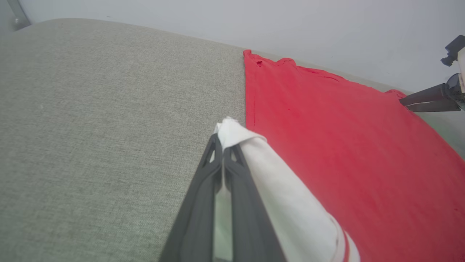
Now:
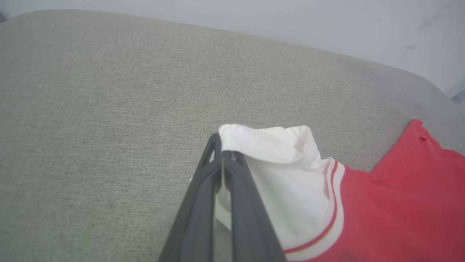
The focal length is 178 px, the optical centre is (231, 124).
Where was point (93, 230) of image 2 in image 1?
out of view
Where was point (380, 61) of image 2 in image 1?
[415, 90]
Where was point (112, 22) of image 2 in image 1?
[134, 35]
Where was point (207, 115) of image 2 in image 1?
hidden
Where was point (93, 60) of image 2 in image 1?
[108, 78]
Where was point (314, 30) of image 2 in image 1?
[345, 54]
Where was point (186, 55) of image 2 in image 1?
[213, 78]
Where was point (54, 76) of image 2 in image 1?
[60, 96]
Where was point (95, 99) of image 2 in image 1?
[102, 129]
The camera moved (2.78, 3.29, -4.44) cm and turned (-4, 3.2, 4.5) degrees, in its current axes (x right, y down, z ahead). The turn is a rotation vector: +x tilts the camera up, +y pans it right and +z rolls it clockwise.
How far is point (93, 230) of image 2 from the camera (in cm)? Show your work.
In image 1: out of view, so can't triangulate
Depth by eye ~ 13.7 cm
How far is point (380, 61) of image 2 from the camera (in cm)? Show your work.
In image 1: (415, 90)
Lens distortion: too large to triangulate
Depth by eye ~ 68.3 cm
